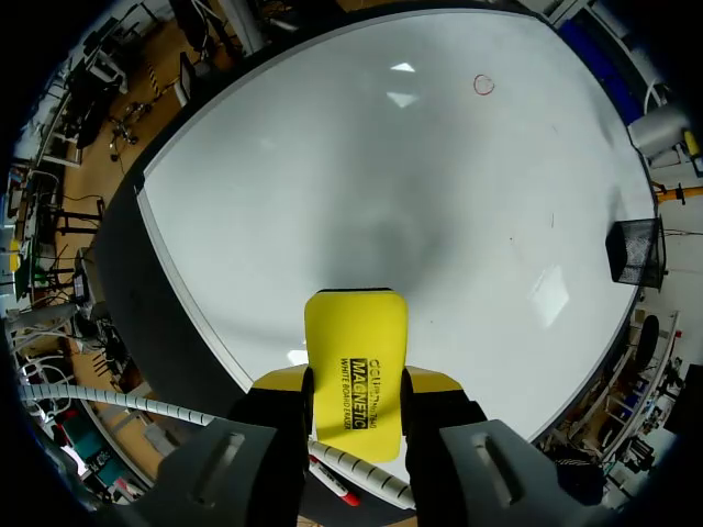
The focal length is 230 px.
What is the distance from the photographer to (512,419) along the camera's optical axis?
0.187 meters

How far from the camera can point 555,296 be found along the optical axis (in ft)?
0.583

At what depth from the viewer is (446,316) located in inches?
6.97

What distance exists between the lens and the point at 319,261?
0.173 meters

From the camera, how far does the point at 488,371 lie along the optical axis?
7.13 inches

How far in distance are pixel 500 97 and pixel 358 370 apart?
0.289 metres

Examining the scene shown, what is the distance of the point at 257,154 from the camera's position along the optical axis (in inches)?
6.60

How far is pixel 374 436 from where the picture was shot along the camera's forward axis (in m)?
0.094

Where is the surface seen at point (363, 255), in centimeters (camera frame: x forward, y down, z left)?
(17.3, -1.0, -0.4)

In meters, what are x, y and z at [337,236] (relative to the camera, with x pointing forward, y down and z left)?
(0.172, -0.024, 0.015)

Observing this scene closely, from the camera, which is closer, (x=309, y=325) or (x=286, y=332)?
(x=309, y=325)

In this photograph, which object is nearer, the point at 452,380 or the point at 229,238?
the point at 452,380

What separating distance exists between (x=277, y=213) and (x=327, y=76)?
0.145m

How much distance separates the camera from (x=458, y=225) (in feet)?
0.567

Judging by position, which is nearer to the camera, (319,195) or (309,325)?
(309,325)

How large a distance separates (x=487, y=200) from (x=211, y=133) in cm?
26.6

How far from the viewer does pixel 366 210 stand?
17.2 cm

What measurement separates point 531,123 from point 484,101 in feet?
0.213

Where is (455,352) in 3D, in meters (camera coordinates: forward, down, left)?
(0.179, 0.073, -0.085)

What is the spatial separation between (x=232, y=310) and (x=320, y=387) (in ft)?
0.395

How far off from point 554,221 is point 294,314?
26.9 cm
